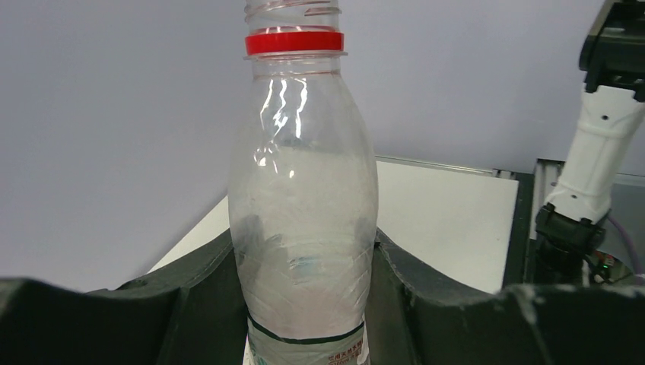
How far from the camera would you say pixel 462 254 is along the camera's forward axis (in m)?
0.632

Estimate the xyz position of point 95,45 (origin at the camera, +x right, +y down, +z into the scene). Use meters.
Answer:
(-0.402, -0.252, 0.581)

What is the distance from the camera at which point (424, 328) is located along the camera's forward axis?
5.2cm

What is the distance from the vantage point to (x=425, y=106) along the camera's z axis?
2.741 ft

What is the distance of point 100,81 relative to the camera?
598 millimetres

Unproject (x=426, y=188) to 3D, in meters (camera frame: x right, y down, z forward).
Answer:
(0.256, 0.004, 0.797)

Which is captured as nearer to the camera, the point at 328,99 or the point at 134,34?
the point at 328,99

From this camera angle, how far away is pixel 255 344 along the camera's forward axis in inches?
4.52

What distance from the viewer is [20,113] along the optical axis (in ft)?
1.668

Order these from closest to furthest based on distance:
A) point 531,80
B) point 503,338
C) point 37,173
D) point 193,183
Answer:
point 503,338 < point 37,173 < point 531,80 < point 193,183

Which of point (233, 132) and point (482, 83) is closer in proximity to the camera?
point (482, 83)

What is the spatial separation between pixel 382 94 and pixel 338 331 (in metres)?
0.835

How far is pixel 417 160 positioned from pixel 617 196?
43.5cm

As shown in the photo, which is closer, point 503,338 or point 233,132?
point 503,338

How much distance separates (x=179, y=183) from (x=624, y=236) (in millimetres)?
922

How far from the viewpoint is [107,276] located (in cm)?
68.1

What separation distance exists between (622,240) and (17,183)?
1042 mm

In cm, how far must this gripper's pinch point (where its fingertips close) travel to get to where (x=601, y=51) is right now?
41.0

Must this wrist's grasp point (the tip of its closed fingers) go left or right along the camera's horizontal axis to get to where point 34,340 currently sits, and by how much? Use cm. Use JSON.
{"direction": "left", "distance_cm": 2.6}

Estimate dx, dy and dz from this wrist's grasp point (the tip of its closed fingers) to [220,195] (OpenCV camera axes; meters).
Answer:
(-0.274, 0.007, 0.772)

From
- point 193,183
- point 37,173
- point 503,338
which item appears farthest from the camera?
point 193,183

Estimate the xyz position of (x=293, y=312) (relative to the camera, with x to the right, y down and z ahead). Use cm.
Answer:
(-0.9, 4.0, 10.4)

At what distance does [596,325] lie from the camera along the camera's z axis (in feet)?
0.103

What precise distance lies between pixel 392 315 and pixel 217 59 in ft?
2.856

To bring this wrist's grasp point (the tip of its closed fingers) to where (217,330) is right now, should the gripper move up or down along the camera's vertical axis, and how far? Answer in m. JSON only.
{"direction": "down", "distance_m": 0.021}

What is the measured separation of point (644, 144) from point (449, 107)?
0.385 meters

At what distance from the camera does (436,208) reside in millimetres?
740
